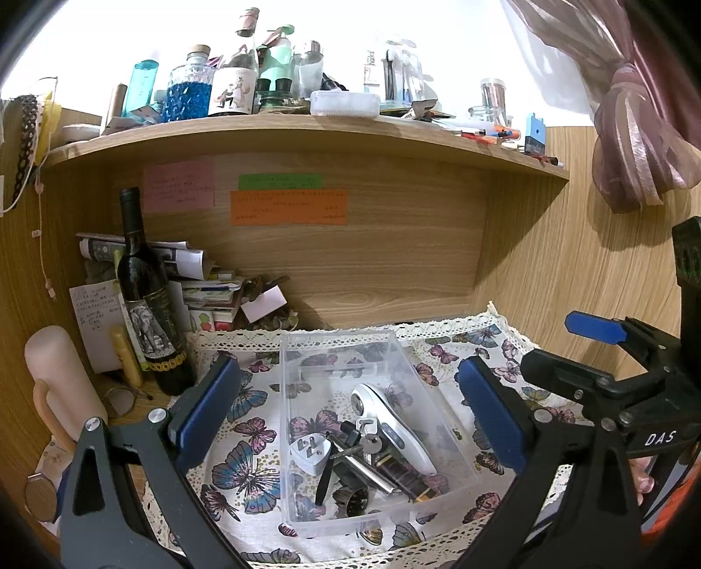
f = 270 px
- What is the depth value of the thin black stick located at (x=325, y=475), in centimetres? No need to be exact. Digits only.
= 22
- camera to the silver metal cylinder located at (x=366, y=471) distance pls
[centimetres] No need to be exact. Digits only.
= 22
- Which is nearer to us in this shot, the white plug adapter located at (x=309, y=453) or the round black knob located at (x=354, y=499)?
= round black knob
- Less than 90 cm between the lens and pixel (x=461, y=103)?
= Yes
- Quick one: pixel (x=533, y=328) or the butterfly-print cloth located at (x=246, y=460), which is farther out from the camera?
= pixel (x=533, y=328)
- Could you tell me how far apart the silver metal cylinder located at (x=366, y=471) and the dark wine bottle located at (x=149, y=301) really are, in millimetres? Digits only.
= 308
